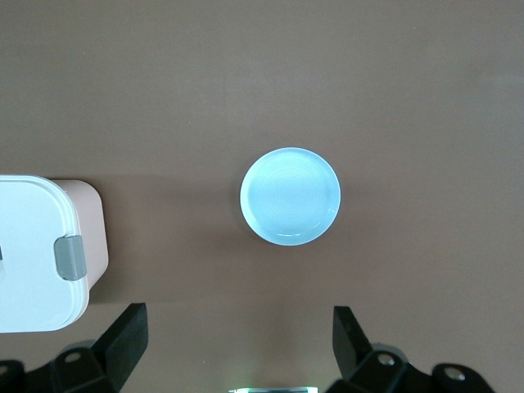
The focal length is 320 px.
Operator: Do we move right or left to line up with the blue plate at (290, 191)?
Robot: Right
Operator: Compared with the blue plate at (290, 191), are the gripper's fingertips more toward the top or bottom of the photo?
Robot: Bottom
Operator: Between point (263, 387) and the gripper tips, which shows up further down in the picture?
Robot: Point (263, 387)
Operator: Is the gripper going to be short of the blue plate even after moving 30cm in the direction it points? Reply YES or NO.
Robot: YES
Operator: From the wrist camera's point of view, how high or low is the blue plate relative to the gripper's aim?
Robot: 2.0cm up
